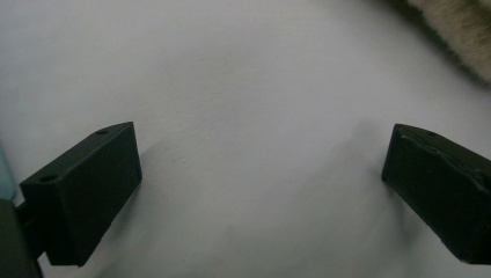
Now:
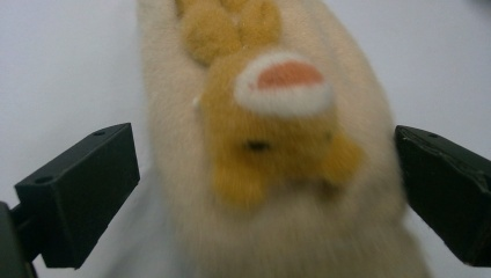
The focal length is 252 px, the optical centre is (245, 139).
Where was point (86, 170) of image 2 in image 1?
on the gripper
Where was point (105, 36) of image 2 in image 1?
out of view
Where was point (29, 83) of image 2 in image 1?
out of view
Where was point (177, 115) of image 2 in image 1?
out of view
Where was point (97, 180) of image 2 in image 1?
on the gripper
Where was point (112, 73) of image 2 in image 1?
out of view
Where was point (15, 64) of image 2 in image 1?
out of view
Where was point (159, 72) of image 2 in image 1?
out of view
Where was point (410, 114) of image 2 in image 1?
out of view
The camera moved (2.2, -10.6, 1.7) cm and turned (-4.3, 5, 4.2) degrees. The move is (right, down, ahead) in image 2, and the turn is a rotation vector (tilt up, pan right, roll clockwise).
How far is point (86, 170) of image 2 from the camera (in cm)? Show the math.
Same point in image 1: it moves with the camera, so can't triangulate
Estimated depth ≈ 6.1 cm
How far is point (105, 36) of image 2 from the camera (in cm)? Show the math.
Same point in image 1: out of view, so can't triangulate
Estimated depth ≈ 13.3 cm
